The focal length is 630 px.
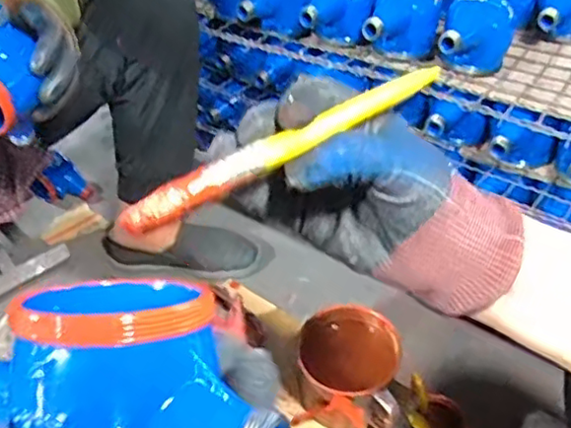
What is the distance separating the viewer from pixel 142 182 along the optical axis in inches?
39.58

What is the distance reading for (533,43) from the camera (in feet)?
2.880

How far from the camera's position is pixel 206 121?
1.040 meters

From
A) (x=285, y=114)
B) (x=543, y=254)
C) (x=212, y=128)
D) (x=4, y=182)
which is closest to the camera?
(x=285, y=114)

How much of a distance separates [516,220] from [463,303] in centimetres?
5.2

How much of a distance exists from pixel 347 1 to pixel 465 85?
19.6 cm

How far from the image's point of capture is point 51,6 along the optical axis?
2.162 feet

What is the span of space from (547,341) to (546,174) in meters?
0.516

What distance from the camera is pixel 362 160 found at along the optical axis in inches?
11.60

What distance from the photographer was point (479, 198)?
330 millimetres

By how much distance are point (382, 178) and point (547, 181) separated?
0.565 meters

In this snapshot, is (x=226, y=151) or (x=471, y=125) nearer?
(x=226, y=151)

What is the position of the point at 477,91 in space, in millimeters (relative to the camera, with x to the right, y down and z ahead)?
(237, -151, 772)

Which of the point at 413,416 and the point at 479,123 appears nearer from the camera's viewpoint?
the point at 413,416

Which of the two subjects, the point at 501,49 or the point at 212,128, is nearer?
the point at 501,49

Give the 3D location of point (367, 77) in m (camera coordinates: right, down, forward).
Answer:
(0.103, -0.172, 0.790)

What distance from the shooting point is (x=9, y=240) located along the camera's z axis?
1.179m

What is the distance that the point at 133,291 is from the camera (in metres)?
0.289

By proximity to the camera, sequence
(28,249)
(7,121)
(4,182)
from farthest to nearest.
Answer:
(28,249) → (4,182) → (7,121)

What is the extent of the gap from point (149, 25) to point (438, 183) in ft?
2.074

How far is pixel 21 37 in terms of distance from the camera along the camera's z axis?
1.982 feet

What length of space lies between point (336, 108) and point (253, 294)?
0.432 metres

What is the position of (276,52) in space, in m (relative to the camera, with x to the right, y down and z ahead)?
(-0.012, -0.219, 0.853)
